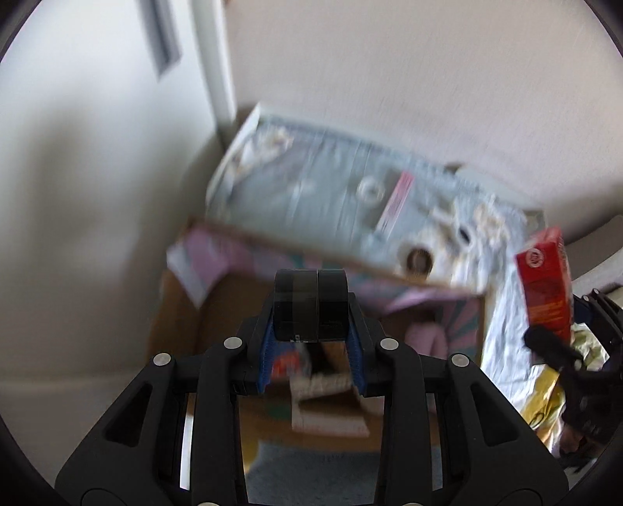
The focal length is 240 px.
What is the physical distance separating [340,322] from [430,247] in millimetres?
303

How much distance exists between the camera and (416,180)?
1.236 ft

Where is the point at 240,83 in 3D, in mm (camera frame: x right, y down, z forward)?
(-106, -260, 286)

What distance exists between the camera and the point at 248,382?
0.218ft

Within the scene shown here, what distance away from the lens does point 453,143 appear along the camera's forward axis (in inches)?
11.98

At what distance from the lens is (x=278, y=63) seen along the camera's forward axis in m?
0.253

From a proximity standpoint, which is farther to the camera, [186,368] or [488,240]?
[488,240]

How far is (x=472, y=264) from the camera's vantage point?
0.346 metres

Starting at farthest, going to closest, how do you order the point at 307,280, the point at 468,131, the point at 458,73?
the point at 468,131, the point at 458,73, the point at 307,280

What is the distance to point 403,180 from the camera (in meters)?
0.373

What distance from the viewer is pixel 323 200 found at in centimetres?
35.4

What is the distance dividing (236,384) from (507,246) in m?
0.522

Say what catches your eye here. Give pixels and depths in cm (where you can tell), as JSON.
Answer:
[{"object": "open cardboard box", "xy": [183, 311]}, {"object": "floral-cloth table", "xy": [312, 182], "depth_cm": 35.7}, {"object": "white ring", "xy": [370, 190]}]

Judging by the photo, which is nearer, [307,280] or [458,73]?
[307,280]

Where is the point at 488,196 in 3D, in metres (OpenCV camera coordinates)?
(0.362, -0.118, 0.381)

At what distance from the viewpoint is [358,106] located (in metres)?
0.302

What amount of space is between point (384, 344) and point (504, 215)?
0.503 m

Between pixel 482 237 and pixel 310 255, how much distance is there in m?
0.355
